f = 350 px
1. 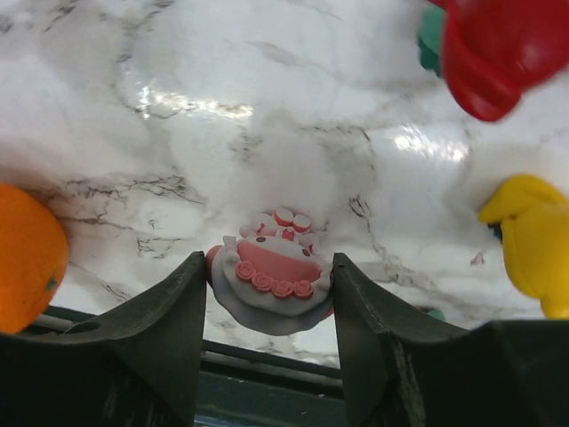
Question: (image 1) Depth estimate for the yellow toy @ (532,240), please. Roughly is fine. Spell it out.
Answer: Thirteen centimetres

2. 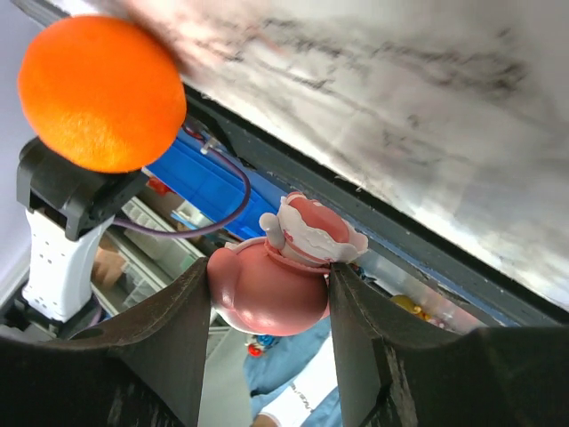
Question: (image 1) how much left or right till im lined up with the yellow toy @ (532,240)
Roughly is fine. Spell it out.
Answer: Right by ten centimetres

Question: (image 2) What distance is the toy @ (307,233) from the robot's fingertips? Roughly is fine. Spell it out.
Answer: Three centimetres

